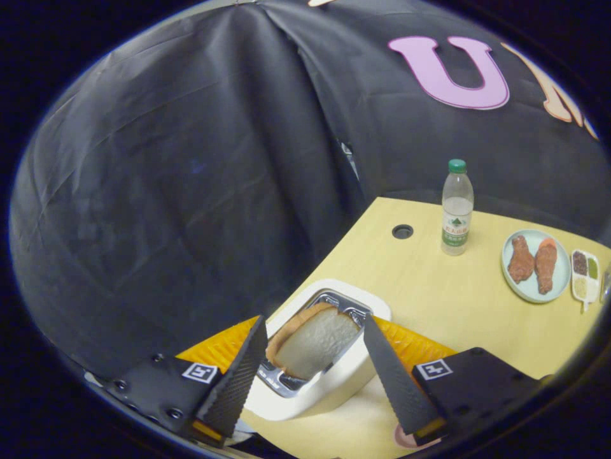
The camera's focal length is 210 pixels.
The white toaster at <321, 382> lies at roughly 5.2 inches from the camera.
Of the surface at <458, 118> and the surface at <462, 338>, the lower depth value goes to the surface at <462, 338>.
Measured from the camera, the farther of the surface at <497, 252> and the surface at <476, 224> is the surface at <476, 224>.
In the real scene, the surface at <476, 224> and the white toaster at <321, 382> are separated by 20.4 inches, point to point.
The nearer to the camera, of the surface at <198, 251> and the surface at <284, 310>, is the surface at <284, 310>.
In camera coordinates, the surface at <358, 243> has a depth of 20.0 inches.
